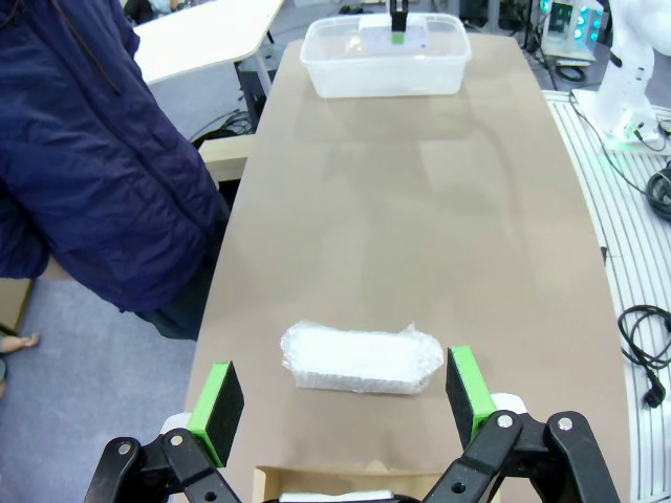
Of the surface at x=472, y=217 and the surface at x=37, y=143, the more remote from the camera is the surface at x=472, y=217.
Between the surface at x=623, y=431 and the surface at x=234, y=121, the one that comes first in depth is the surface at x=623, y=431.
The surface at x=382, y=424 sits 16.7 inches from the camera.
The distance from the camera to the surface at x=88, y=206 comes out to 18.2 inches.
